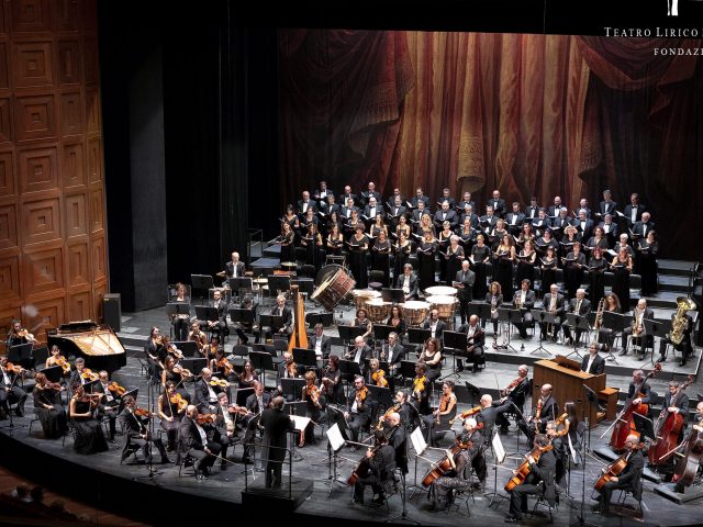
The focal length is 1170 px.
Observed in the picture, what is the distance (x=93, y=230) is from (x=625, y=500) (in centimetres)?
1041

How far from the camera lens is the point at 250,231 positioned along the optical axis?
23.7m

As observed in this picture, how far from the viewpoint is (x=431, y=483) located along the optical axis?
515 inches

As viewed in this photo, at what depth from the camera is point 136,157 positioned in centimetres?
2015

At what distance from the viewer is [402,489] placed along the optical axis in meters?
13.6

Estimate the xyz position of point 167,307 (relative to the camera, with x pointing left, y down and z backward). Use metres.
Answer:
(2.81, 0.68, -17.99)

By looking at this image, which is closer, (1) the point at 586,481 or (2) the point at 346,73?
(1) the point at 586,481

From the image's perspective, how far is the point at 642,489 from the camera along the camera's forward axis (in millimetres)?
13055

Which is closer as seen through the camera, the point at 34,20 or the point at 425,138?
the point at 34,20

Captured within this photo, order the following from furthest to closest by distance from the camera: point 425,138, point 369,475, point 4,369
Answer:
point 425,138, point 4,369, point 369,475

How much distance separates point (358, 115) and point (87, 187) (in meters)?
6.58

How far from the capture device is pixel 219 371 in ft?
51.6

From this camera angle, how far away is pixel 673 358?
57.7 ft

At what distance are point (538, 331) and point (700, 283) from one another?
303cm

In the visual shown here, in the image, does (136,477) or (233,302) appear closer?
(136,477)

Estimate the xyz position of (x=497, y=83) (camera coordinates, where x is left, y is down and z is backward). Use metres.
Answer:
(-2.86, -3.54, -23.07)

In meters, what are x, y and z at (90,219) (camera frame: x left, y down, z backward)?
(4.34, -0.74, -19.66)

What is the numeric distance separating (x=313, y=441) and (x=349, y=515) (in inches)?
86.3

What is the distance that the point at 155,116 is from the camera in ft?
67.0

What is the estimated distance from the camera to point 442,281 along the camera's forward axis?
2031cm

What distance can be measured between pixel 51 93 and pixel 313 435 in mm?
7339

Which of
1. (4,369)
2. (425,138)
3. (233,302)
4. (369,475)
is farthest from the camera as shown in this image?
(425,138)

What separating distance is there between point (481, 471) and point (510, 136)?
11127 millimetres
